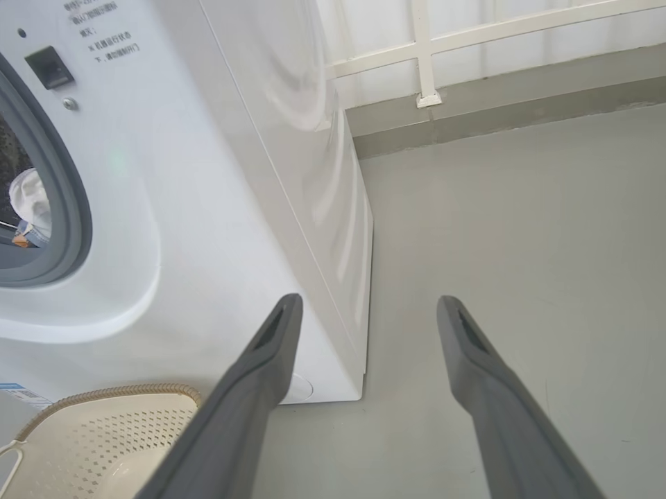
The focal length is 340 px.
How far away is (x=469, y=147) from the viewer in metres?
0.84

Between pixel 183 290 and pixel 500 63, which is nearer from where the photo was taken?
pixel 183 290

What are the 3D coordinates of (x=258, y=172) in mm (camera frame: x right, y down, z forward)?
(-53, -56, 250)

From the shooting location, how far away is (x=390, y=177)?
0.86 metres

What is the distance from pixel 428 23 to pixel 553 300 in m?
0.75

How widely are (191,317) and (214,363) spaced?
9.3 cm

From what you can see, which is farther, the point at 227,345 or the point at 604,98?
the point at 604,98

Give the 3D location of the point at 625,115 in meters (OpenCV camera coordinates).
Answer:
(0.688, -0.317, 0.731)

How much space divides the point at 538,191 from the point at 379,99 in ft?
1.85

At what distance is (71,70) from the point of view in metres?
0.21

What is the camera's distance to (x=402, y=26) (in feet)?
2.78

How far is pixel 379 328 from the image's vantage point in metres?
0.54

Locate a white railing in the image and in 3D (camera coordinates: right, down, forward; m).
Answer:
[429,62], at (0.254, -0.498, 0.877)

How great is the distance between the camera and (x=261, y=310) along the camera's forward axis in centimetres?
32.9

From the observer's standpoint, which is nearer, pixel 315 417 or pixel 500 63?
pixel 315 417

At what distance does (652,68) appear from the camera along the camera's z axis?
741 millimetres

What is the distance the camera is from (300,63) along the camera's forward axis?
370mm

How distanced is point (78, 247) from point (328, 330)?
0.807 ft
